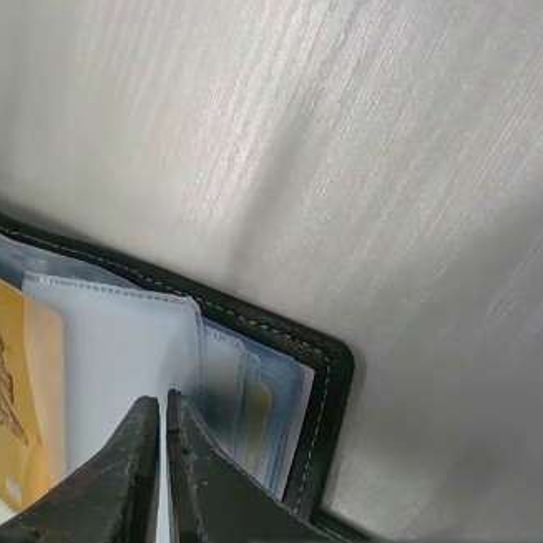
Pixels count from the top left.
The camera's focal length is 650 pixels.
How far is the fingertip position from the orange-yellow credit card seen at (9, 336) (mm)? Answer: 55 mm
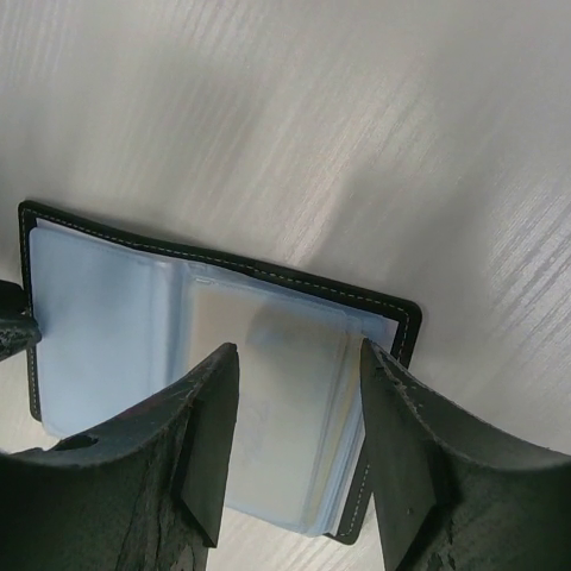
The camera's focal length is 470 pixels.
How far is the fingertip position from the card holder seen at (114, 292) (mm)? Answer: 78 mm
